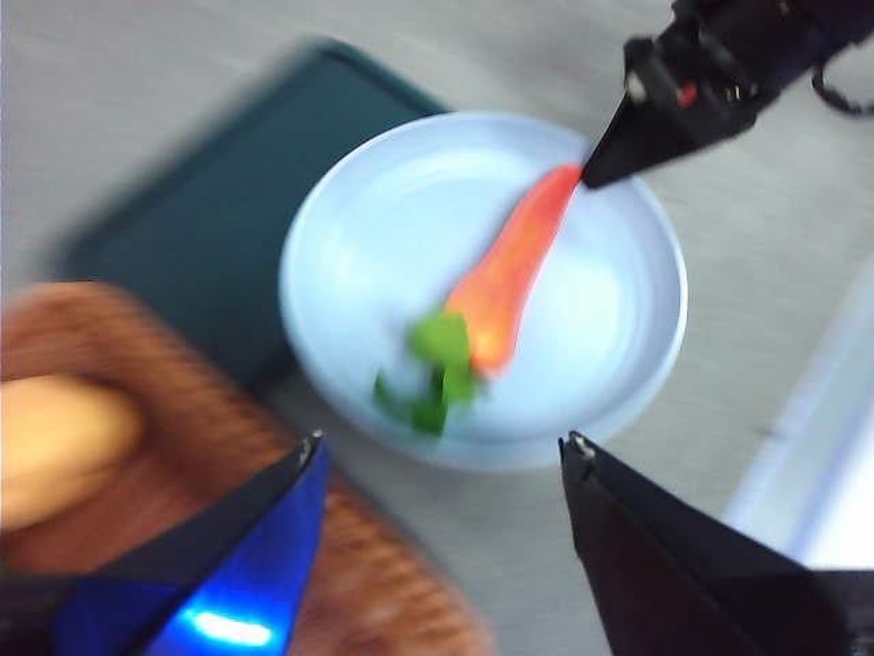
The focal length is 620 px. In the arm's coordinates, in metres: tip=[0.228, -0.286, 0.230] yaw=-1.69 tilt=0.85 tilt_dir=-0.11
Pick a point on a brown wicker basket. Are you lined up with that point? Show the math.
Brown wicker basket: at (206, 412)
Going straight down, the gripper lands at: (454, 591)
Error right in the picture ≈ -0.117 m
Error up in the picture ≈ 0.074 m
Picture right, in the arm's axes = (cos(yaw), sin(yaw)) = (cos(-1.69), sin(-1.69)) = (-0.119, -0.993)
Picture up, in the arm's axes = (-sin(yaw), cos(yaw)) = (0.993, -0.119)
Move = error right × picture right + error up × picture up = -0.117 × (-0.119, -0.993) + 0.074 × (0.993, -0.119) = (0.087, 0.107) m
Goal = tip + move = (0.228, -0.286) + (0.087, 0.107) = (0.315, -0.179) m
Length of the move = √(0.087² + 0.107²) = 0.138 m
Lined up (within 0.02 m)? 0.138 ≥ 0.02, so no
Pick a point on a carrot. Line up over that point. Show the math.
Carrot: at (512, 267)
Going straight down, the gripper lands at: (454, 591)
Error right in the picture ≈ 0.033 m
Error up in the picture ≈ 0.157 m
Picture right, in the arm's axes = (cos(yaw), sin(yaw)) = (cos(-1.69), sin(-1.69)) = (-0.119, -0.993)
Picture up, in the arm's axes = (-sin(yaw), cos(yaw)) = (0.993, -0.119)
Move = error right × picture right + error up × picture up = 0.033 × (-0.119, -0.993) + 0.157 × (0.993, -0.119) = (0.152, -0.051) m
Goal = tip + move = (0.228, -0.286) + (0.152, -0.051) = (0.380, -0.337) m
Length of the move = √(0.152² + (-0.051)²) = 0.160 m
Lined up before the move (within 0.02 m)? 0.160 ≥ 0.02, so no
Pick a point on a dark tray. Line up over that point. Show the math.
Dark tray: at (193, 233)
Going straight down, the gripper lands at: (454, 591)
Error right in the picture ≈ -0.167 m
Error up in the picture ≈ 0.214 m
Picture right, in the arm's axes = (cos(yaw), sin(yaw)) = (cos(-1.69), sin(-1.69)) = (-0.119, -0.993)
Picture up, in the arm's axes = (-sin(yaw), cos(yaw)) = (0.993, -0.119)
Move = error right × picture right + error up × picture up = -0.167 × (-0.119, -0.993) + 0.214 × (0.993, -0.119) = (0.232, 0.140) m
Goal = tip + move = (0.228, -0.286) + (0.232, 0.140) = (0.460, -0.146) m
Length of the move = √(0.232² + 0.140²) = 0.271 m
Lined up before the move (within 0.02 m)? 0.271 ≥ 0.02, so no
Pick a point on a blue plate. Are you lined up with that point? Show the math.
Blue plate: at (398, 205)
Going straight down, the gripper lands at: (454, 591)
Error right in the picture ≈ -0.032 m
Error up in the picture ≈ 0.212 m
Picture right, in the arm's axes = (cos(yaw), sin(yaw)) = (cos(-1.69), sin(-1.69)) = (-0.119, -0.993)
Picture up, in the arm's axes = (-sin(yaw), cos(yaw)) = (0.993, -0.119)
Move = error right × picture right + error up × picture up = -0.032 × (-0.119, -0.993) + 0.212 × (0.993, -0.119) = (0.214, 0.007) m
Goal = tip + move = (0.228, -0.286) + (0.214, 0.007) = (0.442, -0.279) m
Length of the move = √(0.214² + 0.007²) = 0.214 m
Lined up (within 0.02 m)? 0.214 ≥ 0.02, so no
